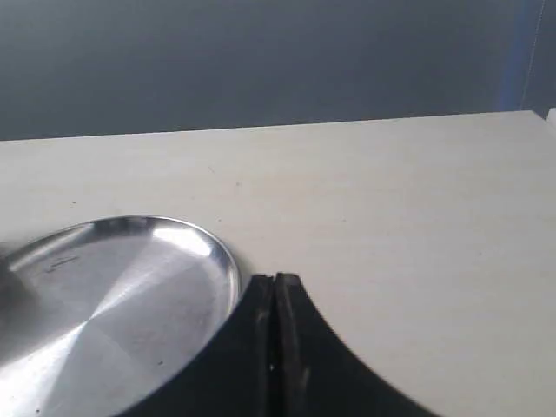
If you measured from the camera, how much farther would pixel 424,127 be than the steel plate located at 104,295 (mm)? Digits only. 240
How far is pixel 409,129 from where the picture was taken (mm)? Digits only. 618
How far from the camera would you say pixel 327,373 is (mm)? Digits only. 71
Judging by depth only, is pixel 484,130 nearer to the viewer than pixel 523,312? No.
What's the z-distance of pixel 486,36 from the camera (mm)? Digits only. 783
